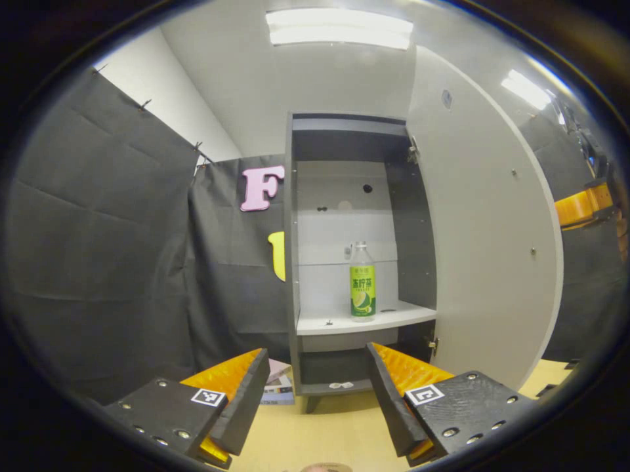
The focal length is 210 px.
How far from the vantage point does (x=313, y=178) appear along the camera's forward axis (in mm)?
833

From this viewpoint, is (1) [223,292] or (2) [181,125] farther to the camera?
(2) [181,125]

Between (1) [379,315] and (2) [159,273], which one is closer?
(1) [379,315]

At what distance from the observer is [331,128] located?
0.56 metres

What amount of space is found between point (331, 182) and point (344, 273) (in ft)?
1.35

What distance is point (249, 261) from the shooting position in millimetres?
1119

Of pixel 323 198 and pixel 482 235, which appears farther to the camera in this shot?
pixel 323 198

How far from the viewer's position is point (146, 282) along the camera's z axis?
740 mm

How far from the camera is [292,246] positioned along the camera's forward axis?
48.3cm

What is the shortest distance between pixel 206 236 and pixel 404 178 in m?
1.10

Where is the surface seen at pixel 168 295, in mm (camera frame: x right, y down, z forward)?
(-771, 357, 867)

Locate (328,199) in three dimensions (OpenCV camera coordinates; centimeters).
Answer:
(5.3, -16.3, 81.4)

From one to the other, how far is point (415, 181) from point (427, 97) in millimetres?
305

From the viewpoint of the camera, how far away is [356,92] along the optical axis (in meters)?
1.97

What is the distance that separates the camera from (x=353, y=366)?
1.729ft

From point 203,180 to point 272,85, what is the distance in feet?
5.46

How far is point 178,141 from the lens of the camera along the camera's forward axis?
1.06 metres
